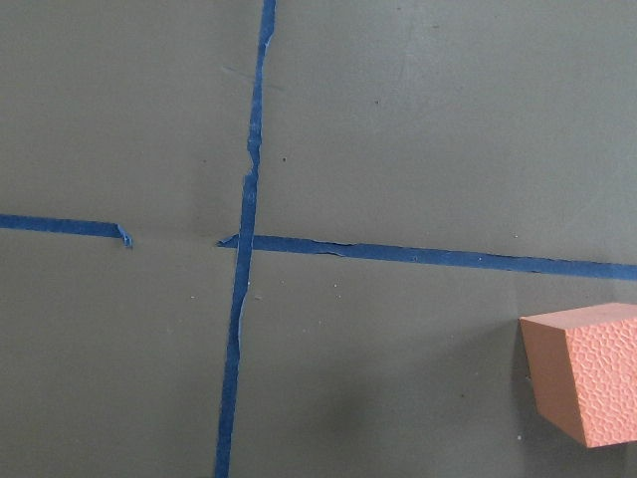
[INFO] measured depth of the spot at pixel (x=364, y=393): 11.7 in
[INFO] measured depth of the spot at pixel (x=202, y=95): 12.5 in
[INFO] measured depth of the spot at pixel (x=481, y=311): 11.7 in
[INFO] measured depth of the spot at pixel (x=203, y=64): 12.6 in
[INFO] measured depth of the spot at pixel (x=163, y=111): 12.6 in
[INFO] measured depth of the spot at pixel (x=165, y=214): 12.4 in
